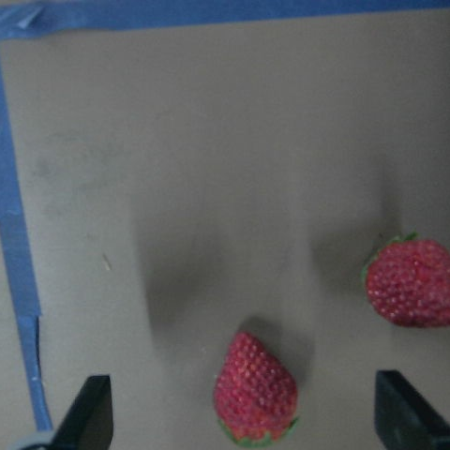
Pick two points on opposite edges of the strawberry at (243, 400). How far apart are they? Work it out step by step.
Actual size ≈ 3.0 cm
Endpoints: (220, 423), (281, 365)
Apparent size = √((281 - 220)² + (423 - 365)²) = 84 px
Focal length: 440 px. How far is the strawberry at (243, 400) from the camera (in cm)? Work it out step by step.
Depth = focal length × actual size / apparent size = 440 × 3.0 / 84 = 15.7 cm
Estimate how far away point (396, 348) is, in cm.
17.3
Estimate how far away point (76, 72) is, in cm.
14.3
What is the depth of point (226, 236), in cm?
15.8
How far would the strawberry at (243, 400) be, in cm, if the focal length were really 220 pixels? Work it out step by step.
Depth = focal length × actual size / apparent size = 220 × 3.0 / 84 = 7.9 cm
